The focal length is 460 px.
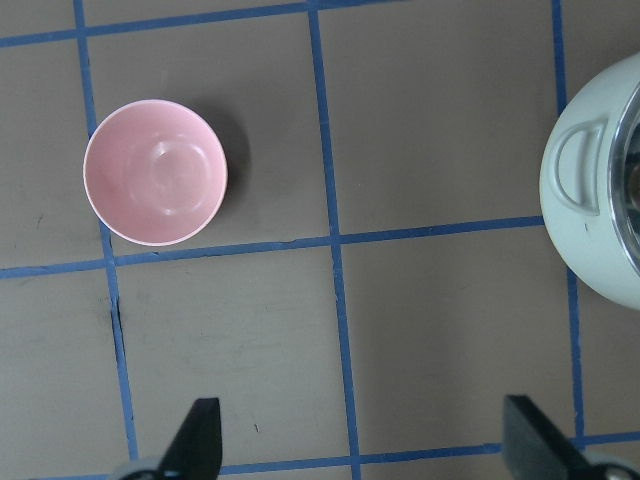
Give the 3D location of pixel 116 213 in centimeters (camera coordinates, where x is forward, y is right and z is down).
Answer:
(45.1, -20.3, -2.5)

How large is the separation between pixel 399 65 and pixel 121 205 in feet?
1.03

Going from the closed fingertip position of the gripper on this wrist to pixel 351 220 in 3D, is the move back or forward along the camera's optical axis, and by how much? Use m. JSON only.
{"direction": "forward", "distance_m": 0.322}

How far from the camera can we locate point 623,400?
48.5cm

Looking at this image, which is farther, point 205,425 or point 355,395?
point 355,395

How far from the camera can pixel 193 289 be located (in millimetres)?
492

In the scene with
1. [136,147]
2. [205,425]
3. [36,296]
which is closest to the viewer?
[205,425]

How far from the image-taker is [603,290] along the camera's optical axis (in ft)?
1.39

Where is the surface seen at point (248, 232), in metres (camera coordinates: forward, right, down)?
(0.486, -0.080, -0.007)

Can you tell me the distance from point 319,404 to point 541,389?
0.23 meters

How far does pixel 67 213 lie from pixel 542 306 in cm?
50.9

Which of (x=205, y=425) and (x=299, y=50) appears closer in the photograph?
(x=205, y=425)

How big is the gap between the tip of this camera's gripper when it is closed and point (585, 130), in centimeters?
32.6

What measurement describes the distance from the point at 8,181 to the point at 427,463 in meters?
0.54

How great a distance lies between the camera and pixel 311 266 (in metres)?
0.49

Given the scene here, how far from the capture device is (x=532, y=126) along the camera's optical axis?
47.1 cm

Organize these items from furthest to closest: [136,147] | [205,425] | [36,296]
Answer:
[36,296] → [136,147] → [205,425]

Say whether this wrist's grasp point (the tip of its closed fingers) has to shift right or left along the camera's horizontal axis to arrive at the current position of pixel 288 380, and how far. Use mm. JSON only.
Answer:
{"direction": "left", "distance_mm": 50}

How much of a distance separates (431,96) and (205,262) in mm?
291

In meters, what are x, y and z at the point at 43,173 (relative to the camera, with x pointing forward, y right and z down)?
(0.488, -0.297, -0.070)

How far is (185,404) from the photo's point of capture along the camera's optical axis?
0.50 meters

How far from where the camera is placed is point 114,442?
505 mm

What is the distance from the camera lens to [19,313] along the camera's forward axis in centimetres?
49.9

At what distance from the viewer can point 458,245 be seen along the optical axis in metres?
0.48

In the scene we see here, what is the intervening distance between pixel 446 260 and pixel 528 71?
0.683 ft

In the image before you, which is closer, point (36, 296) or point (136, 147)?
point (136, 147)

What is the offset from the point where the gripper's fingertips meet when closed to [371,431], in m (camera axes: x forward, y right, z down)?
(0.336, 0.039, 0.148)
